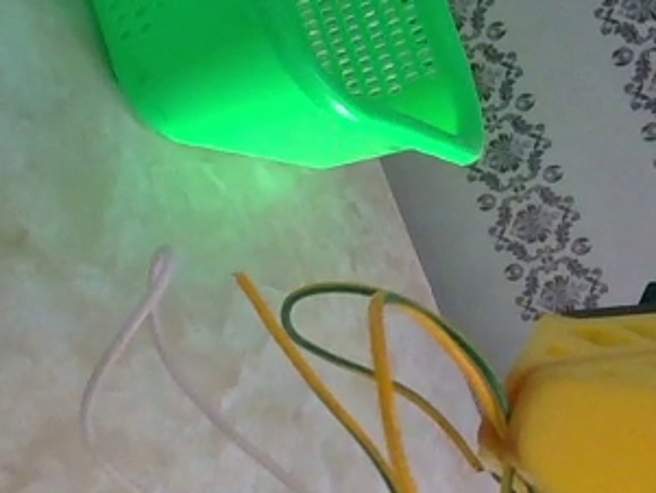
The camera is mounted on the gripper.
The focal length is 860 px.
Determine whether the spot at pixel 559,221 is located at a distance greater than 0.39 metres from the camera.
yes
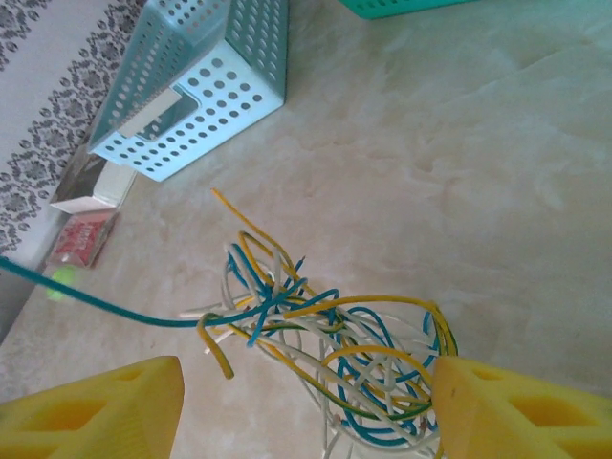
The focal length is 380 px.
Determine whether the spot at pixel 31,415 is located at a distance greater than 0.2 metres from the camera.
no
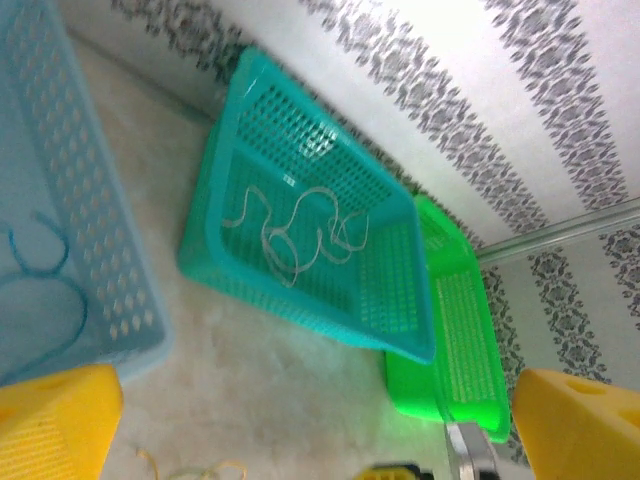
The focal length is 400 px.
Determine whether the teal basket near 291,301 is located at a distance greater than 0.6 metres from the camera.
no
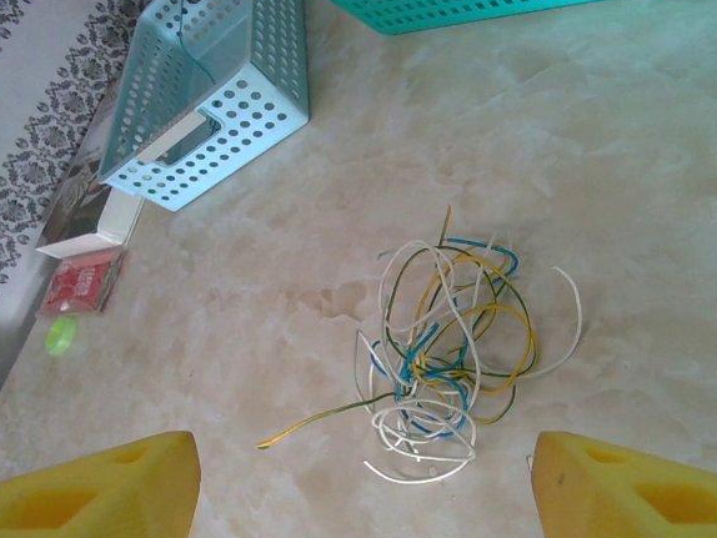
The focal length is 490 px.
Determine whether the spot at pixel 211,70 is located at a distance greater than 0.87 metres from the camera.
no
